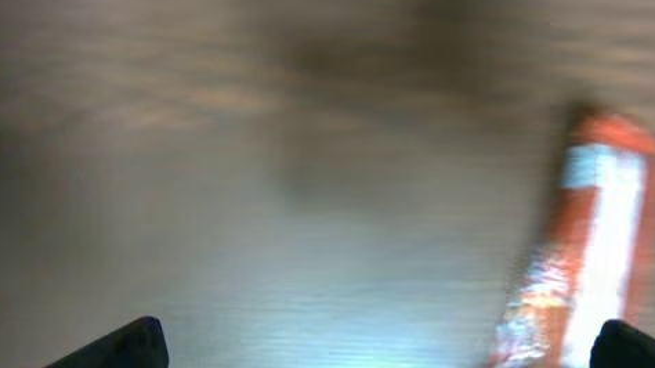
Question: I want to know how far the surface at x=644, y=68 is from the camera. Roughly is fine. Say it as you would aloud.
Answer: twenty-one centimetres

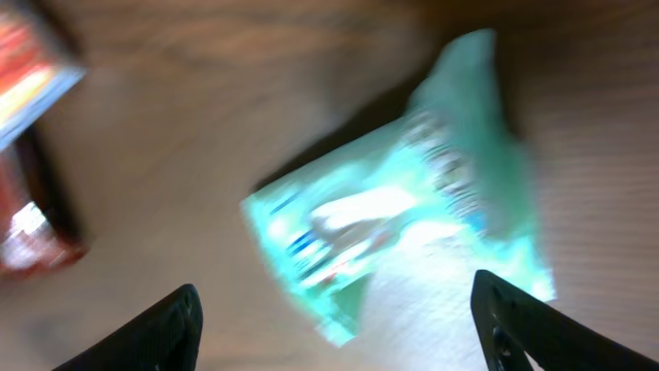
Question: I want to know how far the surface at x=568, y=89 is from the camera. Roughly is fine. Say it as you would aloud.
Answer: twelve centimetres

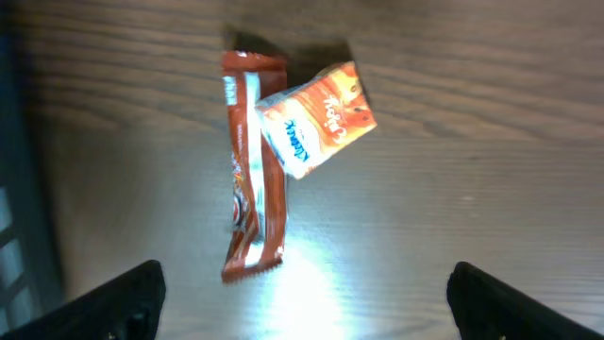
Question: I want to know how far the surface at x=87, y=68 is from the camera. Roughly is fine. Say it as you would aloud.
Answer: twenty-two centimetres

